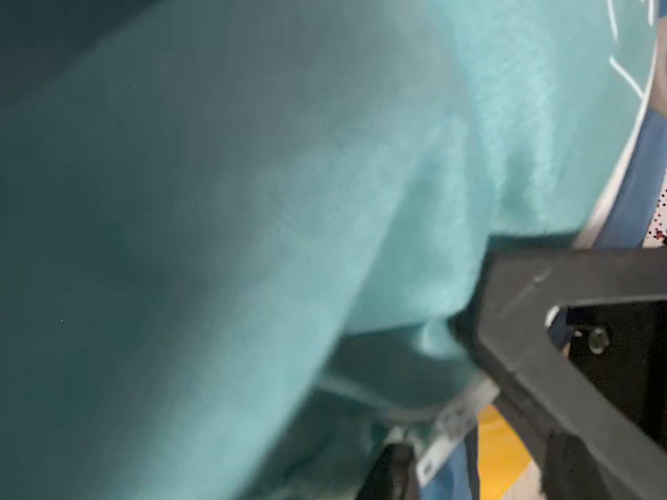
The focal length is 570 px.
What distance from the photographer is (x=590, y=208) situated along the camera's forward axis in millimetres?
108

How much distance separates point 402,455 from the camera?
0.308 feet

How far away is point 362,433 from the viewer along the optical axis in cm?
9.9

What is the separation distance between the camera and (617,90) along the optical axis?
9.9 cm

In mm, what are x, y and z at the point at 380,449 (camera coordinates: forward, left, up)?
(97, -9, -29)

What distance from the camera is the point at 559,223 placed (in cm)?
10.3

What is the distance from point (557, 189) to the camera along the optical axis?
0.096 metres

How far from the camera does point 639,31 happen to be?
98 mm

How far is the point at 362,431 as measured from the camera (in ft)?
0.325

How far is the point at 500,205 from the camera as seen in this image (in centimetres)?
9.2

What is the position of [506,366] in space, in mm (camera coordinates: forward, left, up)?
(96, -29, -18)
